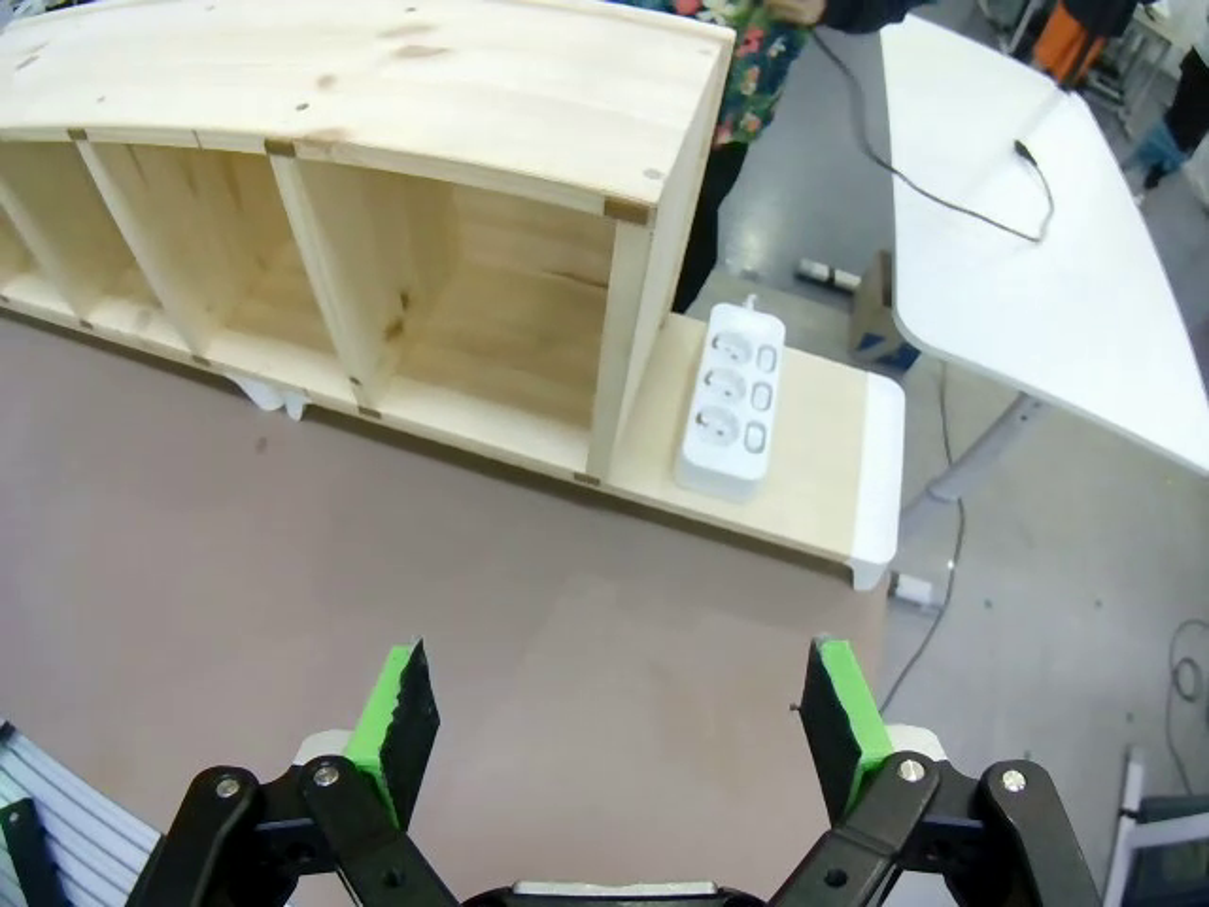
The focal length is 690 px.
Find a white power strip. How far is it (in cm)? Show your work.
Position in the image: (724, 454)
Edges: (695, 387), (775, 405)
Size in the image = sqrt((775 - 695)**2 + (405 - 387)**2) = 82 px
Actual size ~ 6.7 cm
Depth = focal length * actual size / size in the image = 690 * 6.7 / 82 = 56.4 cm
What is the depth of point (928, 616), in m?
1.499
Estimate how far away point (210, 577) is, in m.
0.526
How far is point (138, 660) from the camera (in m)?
0.481
